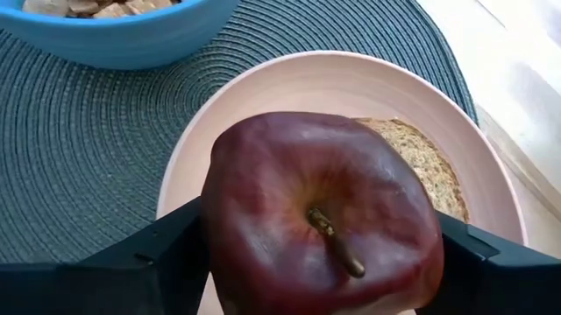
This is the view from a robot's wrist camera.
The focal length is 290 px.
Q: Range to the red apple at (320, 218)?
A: about 6.9 cm
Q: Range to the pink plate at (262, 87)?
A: about 16.8 cm
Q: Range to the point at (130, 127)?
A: about 16.7 cm
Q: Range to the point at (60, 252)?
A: about 14.2 cm
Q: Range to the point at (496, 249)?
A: about 6.2 cm
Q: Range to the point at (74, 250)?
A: about 14.3 cm
